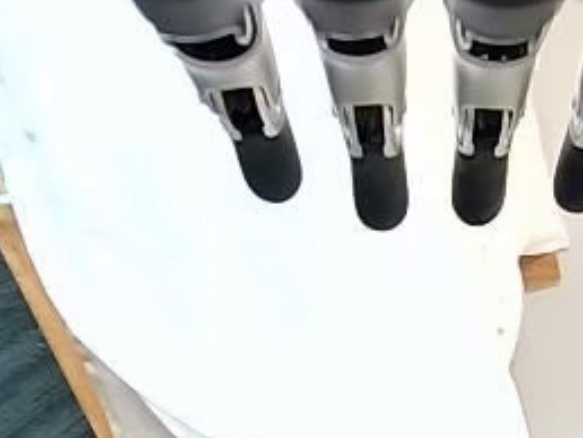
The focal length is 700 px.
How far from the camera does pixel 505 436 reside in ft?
2.129

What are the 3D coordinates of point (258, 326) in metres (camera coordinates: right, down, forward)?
(-0.026, 0.085, 0.580)

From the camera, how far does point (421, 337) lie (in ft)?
2.028

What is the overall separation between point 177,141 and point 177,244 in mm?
77

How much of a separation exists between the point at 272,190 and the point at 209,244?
1.386ft

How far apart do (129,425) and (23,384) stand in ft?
1.259

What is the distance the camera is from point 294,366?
0.570 metres

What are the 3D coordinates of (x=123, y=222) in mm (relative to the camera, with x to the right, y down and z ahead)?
(-122, 7, 595)

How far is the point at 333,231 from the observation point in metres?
0.612

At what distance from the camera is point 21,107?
0.606 meters

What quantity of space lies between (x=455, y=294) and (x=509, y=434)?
15.8 centimetres

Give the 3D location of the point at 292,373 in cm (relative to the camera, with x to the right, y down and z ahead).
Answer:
(-0.1, 12.1, 56.8)

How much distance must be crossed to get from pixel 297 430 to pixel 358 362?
0.078 meters

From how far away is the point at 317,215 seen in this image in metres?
0.611

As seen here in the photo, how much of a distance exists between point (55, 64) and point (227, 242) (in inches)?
6.51

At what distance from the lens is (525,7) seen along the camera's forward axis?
0.096m

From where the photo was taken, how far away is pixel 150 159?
59.6 centimetres

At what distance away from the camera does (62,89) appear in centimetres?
59.6
